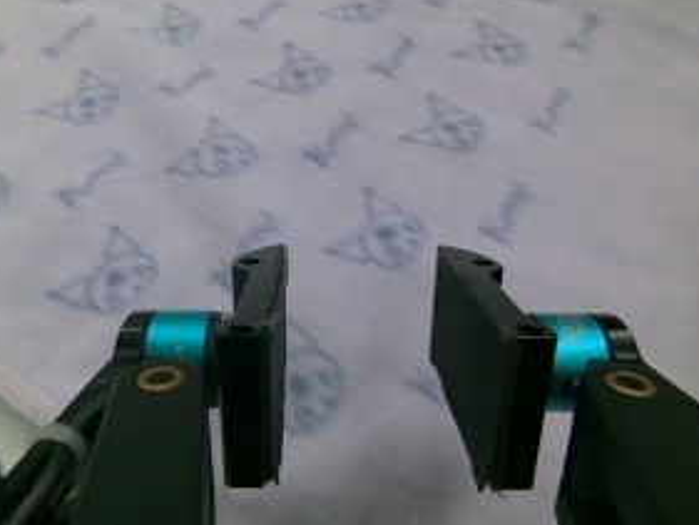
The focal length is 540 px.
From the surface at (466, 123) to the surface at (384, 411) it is 119 mm.
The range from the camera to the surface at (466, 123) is 207 mm.
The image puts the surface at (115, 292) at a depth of 152 mm.
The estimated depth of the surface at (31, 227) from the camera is 164 mm.
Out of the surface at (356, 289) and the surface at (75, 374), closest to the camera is the surface at (75, 374).
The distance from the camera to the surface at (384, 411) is 137 mm.
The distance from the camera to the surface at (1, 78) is 206 mm.
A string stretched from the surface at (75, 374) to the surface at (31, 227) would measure 57 mm.
